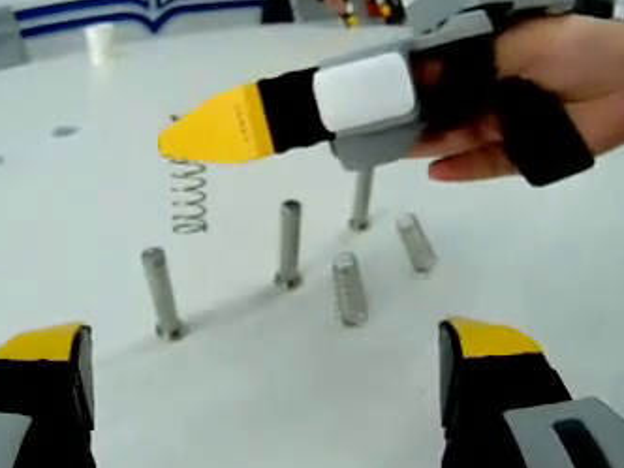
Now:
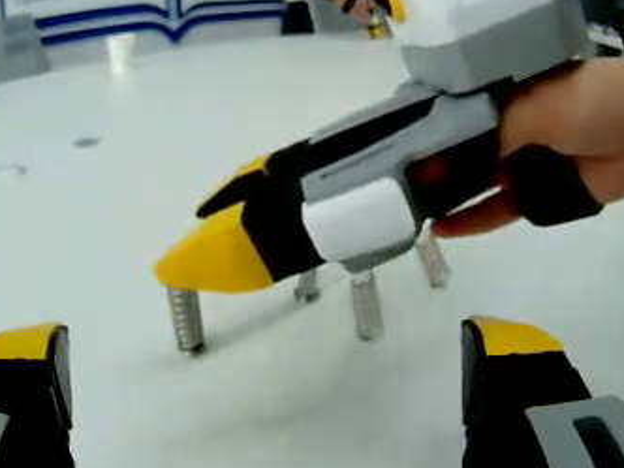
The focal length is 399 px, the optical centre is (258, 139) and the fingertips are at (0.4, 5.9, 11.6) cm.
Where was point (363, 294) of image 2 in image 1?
[347, 279]
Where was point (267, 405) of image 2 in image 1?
[250, 391]
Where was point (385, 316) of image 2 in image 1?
[370, 301]
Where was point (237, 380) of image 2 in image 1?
[219, 366]
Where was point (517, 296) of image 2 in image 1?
[503, 279]
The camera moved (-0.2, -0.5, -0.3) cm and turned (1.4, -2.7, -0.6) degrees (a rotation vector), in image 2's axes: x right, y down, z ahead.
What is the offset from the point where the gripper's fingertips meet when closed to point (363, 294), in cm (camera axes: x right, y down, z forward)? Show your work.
Same point in image 1: (347, 279)
Lens distortion: too large to triangulate
Depth ≈ 23.4 cm
Right of the camera ≈ 6.7 cm
Down from the camera ≈ 9.8 cm
Offset = (right, down, depth) - fingertips = (6.7, 9.8, 23.4) - (0.4, 5.9, 11.6) = (6.3, 3.9, 11.8) cm
Between the fingers? no
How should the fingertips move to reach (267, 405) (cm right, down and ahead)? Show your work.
Same point in image 1: (250, 391)
Lens distortion: too large to triangulate
Depth ≈ 16.8 cm
Right of the camera ≈ 0.4 cm
Down from the camera ≈ 13.3 cm
Offset = (right, down, depth) - fingertips = (0.4, 13.3, 16.8) - (0.4, 5.9, 11.6) = (0.0, 7.4, 5.2) cm
Between the fingers? no
